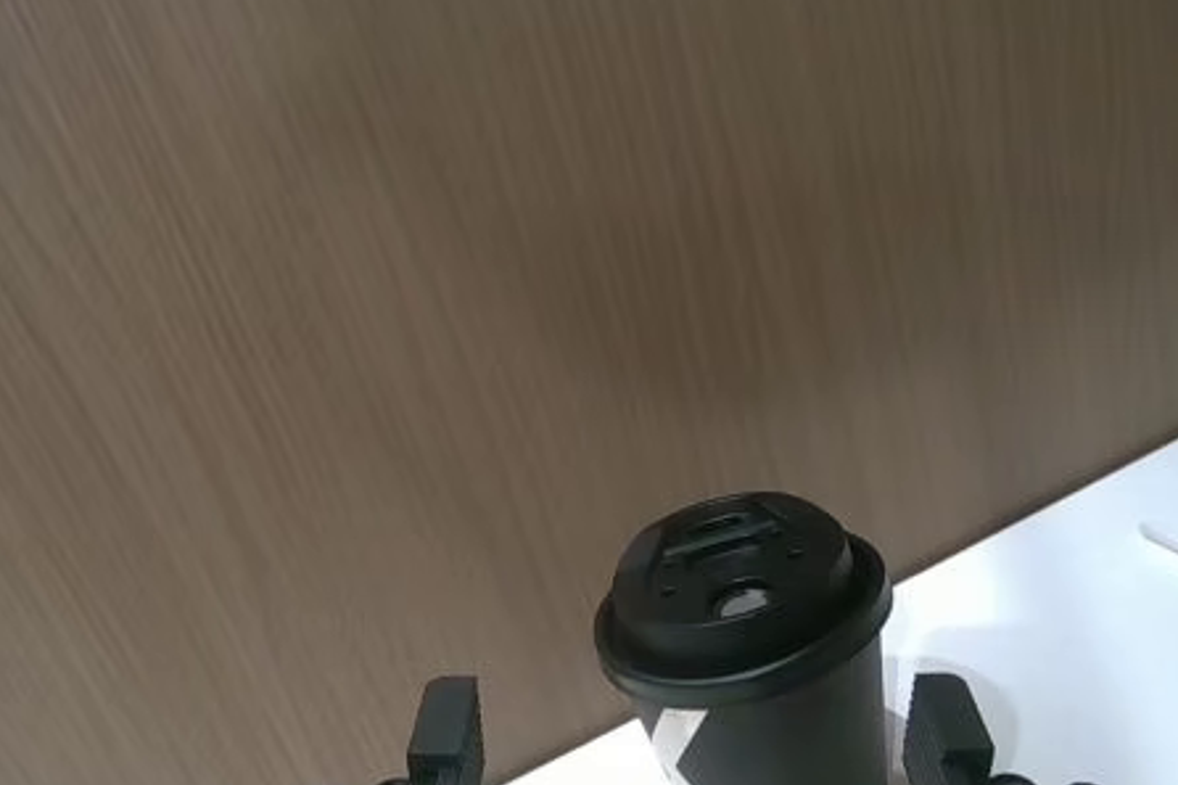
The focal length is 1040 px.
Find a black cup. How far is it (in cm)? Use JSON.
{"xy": [740, 622], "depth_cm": 28.0}
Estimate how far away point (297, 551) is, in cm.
35.7
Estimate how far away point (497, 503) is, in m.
0.38
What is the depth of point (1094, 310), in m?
0.48
